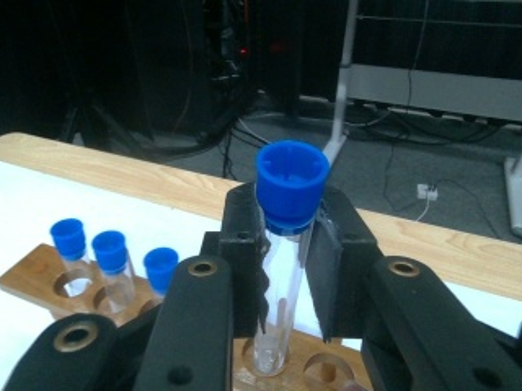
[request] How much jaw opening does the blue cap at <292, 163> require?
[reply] 1.2 centimetres
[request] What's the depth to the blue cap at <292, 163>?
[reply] 7.0 centimetres
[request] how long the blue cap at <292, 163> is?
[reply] 1.9 centimetres
